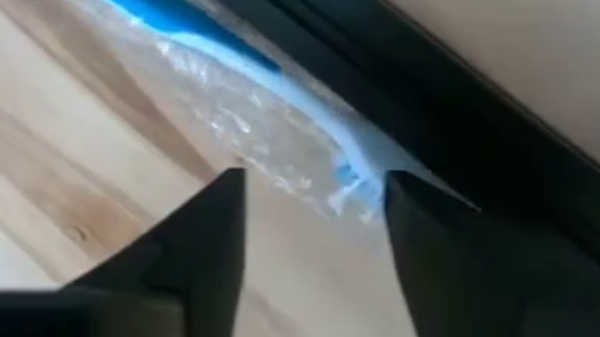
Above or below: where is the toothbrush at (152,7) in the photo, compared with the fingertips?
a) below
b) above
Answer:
b
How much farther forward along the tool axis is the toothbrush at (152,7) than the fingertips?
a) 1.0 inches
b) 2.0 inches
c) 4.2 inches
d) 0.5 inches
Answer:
a
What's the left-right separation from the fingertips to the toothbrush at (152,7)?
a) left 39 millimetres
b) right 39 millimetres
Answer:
a
